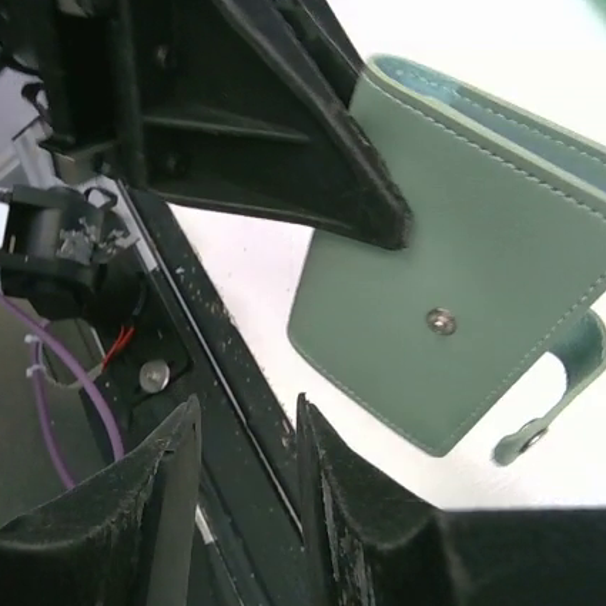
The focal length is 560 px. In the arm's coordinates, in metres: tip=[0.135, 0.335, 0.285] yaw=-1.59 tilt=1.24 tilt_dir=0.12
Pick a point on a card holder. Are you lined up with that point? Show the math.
Card holder: pixel (533, 216)
Spot straight below the gripper: (406, 490)
Offset right in the image ≈ 0.075 m
Offset up in the image ≈ 0.035 m
Image right, in the arm's axes = (cos(yaw), sin(yaw)) = (cos(-1.59), sin(-1.59)) = (-0.019, -1.000)
Image up, in the arm's axes = (-sin(yaw), cos(yaw)) = (1.000, -0.019)
Move = offset right · image right + offset up · image up = 0.075 · (-0.019, -1.000) + 0.035 · (1.000, -0.019) = (0.034, -0.076) m
Goal = tip + move = (0.135, 0.335) + (0.034, -0.076) = (0.169, 0.259) m
Distance to move = √(0.034² + (-0.076)²) = 0.083 m
Lined up (within 0.02 m)? 0.083 ≥ 0.02, so no
